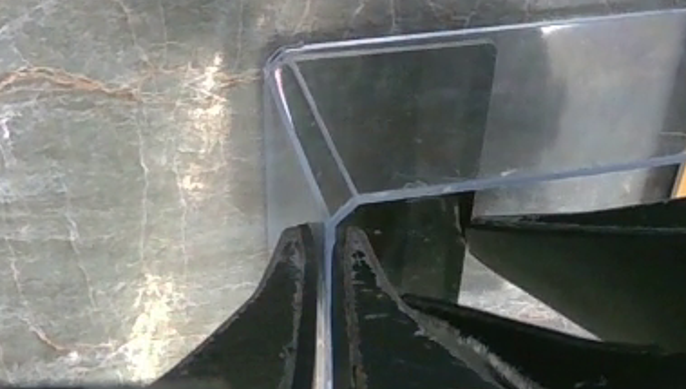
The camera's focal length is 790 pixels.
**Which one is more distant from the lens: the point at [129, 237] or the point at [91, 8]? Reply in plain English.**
Checking the point at [129, 237] against the point at [91, 8], the farther from the camera turns out to be the point at [129, 237].

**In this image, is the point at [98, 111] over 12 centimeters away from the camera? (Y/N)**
Y

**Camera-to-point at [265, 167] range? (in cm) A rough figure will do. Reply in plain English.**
Along the camera's viewing axis, the point at [265, 167] is 20 centimeters out.

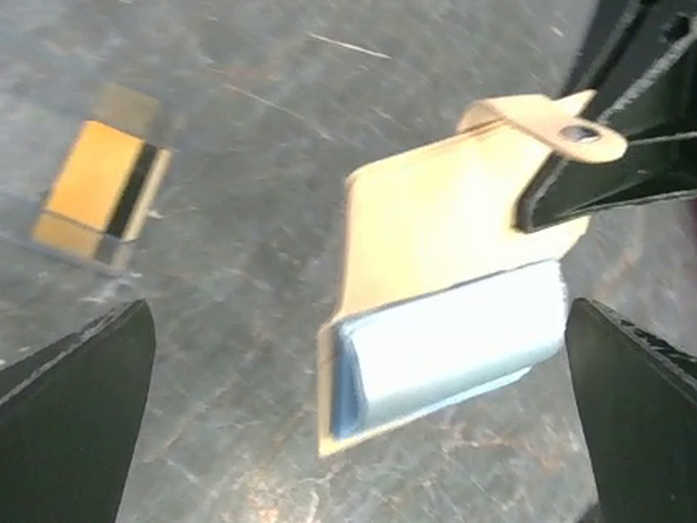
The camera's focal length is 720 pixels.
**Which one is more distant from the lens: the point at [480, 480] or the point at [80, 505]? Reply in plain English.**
Checking the point at [480, 480] against the point at [80, 505], the farther from the camera turns out to be the point at [480, 480].

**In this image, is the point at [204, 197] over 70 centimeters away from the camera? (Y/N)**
N

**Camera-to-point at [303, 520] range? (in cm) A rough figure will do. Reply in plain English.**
Along the camera's viewing axis, the point at [303, 520] is 44 centimeters out.

